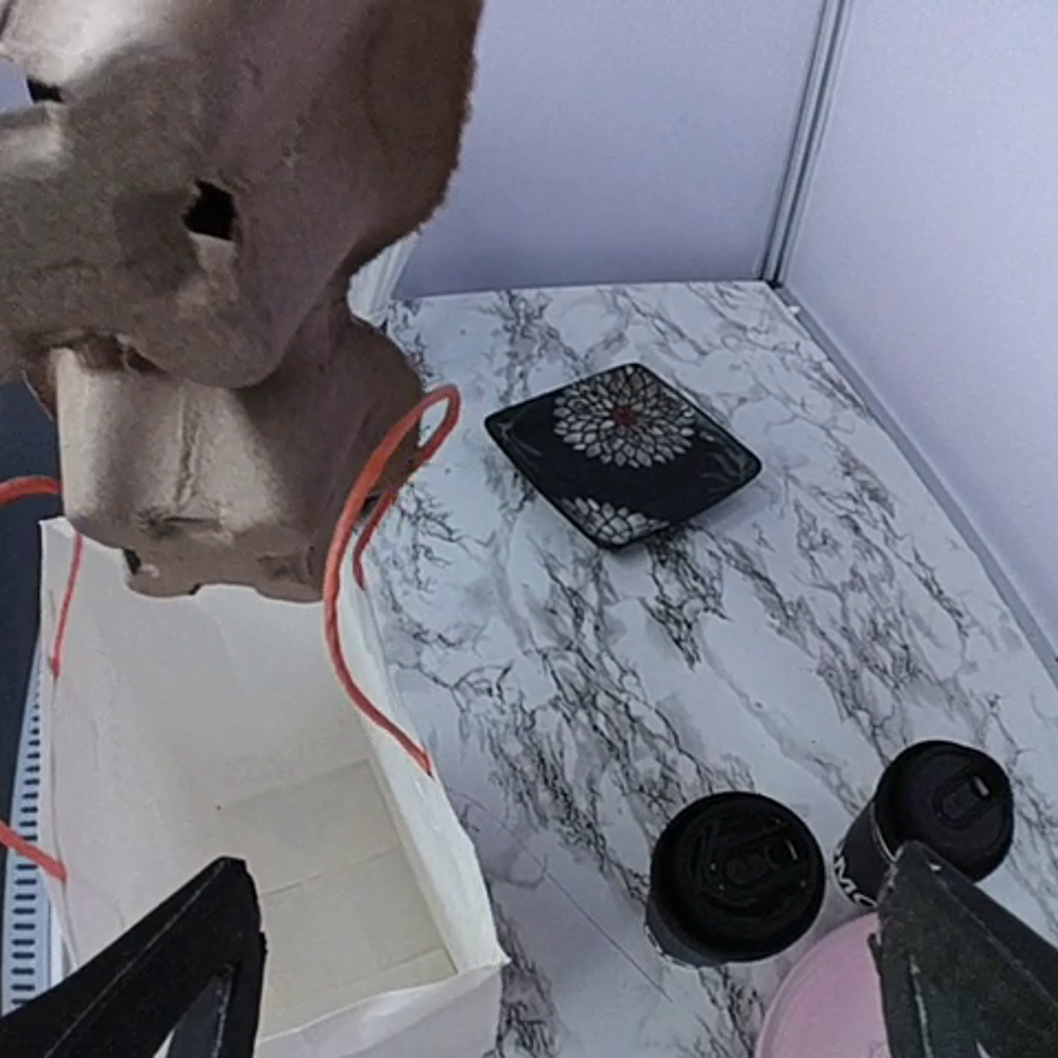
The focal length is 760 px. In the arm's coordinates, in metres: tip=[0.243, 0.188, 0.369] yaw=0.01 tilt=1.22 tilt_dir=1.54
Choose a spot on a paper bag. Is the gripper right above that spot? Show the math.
Paper bag: at (208, 737)
Going straight down, the gripper lands: below the picture
Gap right in the picture ≈ -0.181 m
Gap up in the picture ≈ 0.163 m
Picture right, in the arm's axes = (cos(yaw), sin(yaw)) = (cos(0.01), sin(0.01)) = (1.000, 0.010)
Picture up, in the arm's axes = (-sin(yaw), cos(yaw)) = (-0.010, 1.000)
Move = gap right * picture right + gap up * picture up = -0.181 * (1.000, 0.010) + 0.163 * (-0.010, 1.000) = (-0.183, 0.161) m
Target = tip + move = (0.243, 0.188) + (-0.183, 0.161) = (0.060, 0.349) m
Length of the move = sqrt((-0.183)^2 + 0.161^2) = 0.244 m
Lined up (within 0.02 m)? 0.244 >= 0.02, so no
